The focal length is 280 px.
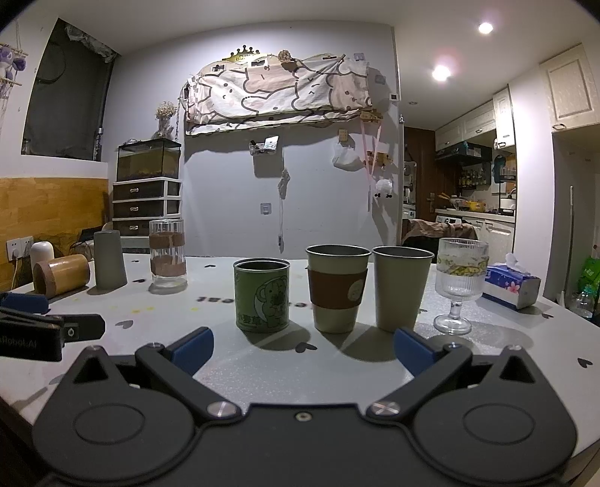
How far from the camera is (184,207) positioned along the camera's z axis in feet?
4.479

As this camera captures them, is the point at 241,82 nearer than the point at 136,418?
No

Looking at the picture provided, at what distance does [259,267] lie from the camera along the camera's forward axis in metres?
0.374

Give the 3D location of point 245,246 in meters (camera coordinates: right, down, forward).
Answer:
(-0.307, -0.068, 1.394)

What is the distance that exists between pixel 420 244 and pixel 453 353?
4.388 ft

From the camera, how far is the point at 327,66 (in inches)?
46.05

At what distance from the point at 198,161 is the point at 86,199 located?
2.284ft

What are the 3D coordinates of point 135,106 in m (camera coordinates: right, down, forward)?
(-1.017, -0.917, 1.254)

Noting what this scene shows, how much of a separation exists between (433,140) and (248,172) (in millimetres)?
2848

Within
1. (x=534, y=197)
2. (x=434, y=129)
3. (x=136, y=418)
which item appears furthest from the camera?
(x=434, y=129)

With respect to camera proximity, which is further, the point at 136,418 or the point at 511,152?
the point at 511,152

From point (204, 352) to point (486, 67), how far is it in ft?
7.353

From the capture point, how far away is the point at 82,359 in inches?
2.55

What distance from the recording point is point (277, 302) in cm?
34.0

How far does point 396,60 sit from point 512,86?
1.102 m

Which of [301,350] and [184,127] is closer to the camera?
[301,350]

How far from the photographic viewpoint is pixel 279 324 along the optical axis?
34.8 cm

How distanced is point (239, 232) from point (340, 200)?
530 mm

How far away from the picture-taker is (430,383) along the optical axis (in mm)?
65

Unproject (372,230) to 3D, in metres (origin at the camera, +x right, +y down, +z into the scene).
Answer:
(0.324, -0.147, 1.341)

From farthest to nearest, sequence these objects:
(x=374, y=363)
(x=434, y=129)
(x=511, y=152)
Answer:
(x=434, y=129) → (x=511, y=152) → (x=374, y=363)

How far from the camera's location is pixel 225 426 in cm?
5.0

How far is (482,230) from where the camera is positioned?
209.6 cm
